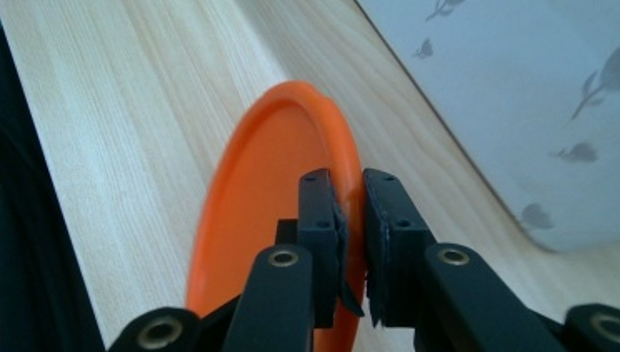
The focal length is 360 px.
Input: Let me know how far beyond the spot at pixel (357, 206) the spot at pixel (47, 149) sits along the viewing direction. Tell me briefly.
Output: 5.3 inches, approximately.
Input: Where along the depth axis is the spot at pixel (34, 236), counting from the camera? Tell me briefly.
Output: Depth: 10.6 inches.
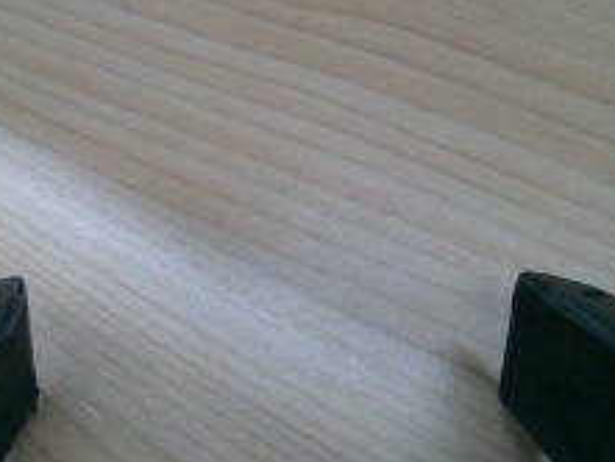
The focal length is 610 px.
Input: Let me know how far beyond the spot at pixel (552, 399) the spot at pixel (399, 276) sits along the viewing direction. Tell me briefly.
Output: 1.4 inches, approximately.
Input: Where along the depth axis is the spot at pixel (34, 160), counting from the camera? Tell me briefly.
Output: Depth: 4.8 inches.
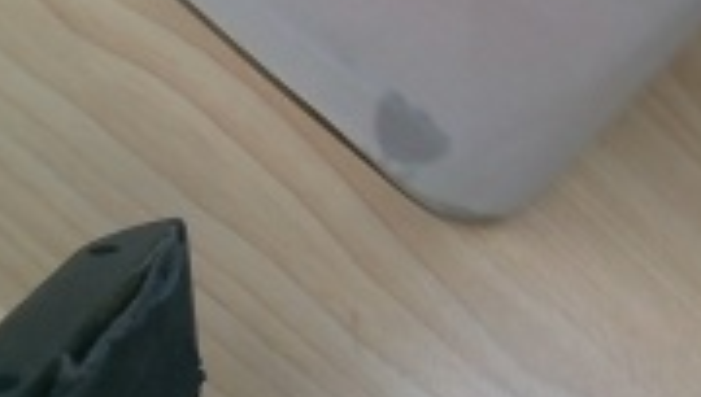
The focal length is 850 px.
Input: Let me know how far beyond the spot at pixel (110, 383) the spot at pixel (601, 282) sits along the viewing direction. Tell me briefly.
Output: 5.2 inches, approximately.
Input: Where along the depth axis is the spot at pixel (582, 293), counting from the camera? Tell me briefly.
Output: Depth: 8.0 inches.
